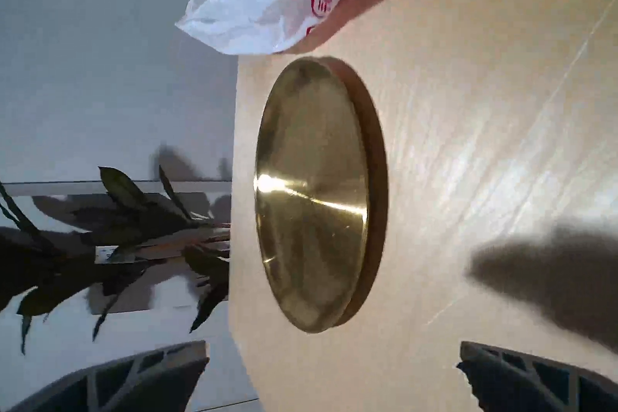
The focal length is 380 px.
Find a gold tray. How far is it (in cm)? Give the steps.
Position in the image: (313, 173)
Edge pixels: (308, 58), (316, 332)
Size in the image = √((316 − 308)² + (332 − 58)²) = 274 px
Actual size ≈ 22.2 cm
Distance from the camera = focal length × actual size ÷ size in the image = 380 × 22.2 ÷ 274 = 30.8 cm
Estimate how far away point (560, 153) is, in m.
0.137
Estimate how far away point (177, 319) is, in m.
1.596
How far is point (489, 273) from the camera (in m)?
0.171
